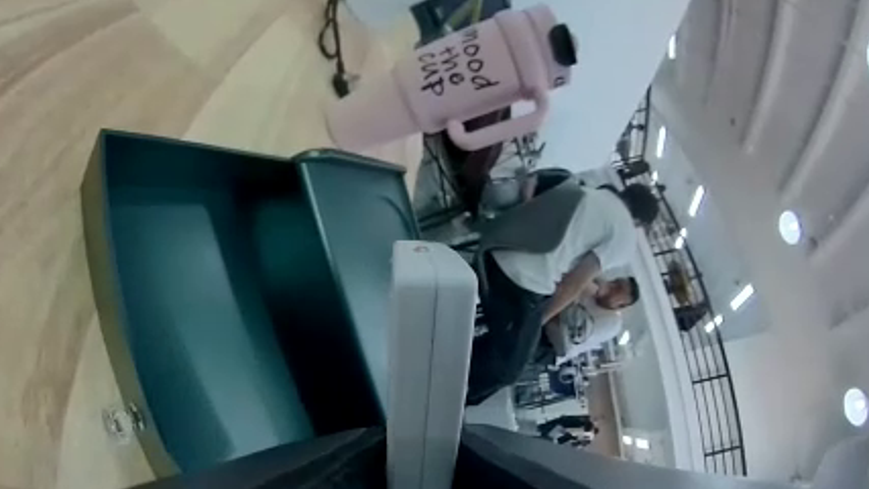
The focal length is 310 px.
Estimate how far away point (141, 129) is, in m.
0.150
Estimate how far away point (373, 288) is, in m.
0.231
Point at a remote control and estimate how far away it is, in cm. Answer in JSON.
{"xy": [432, 361], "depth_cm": 7.4}
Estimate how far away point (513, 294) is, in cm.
102.4
